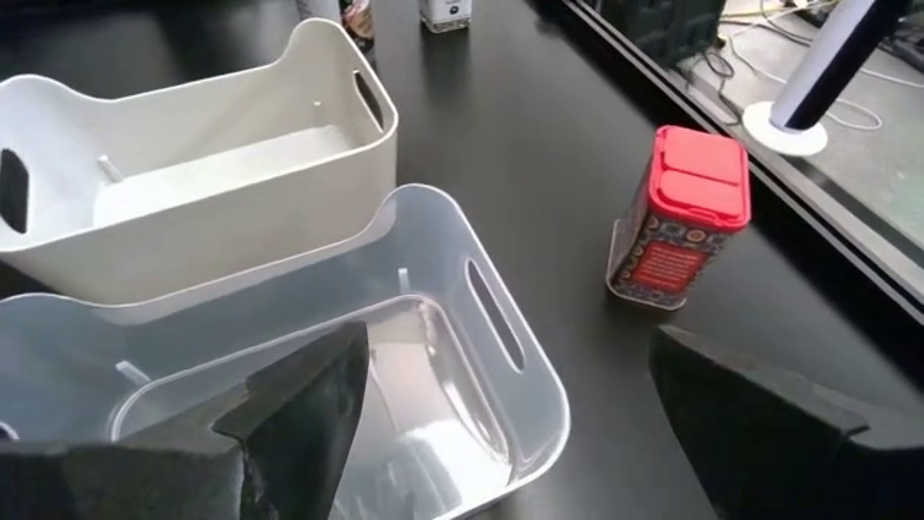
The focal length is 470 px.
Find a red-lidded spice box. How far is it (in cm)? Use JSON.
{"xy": [679, 217], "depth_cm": 22.0}
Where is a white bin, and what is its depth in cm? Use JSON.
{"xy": [217, 159], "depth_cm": 33.6}
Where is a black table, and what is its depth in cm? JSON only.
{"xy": [578, 159], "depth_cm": 35.7}
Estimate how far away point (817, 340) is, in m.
0.27
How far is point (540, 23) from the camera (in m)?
0.48
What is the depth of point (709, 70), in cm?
198.8
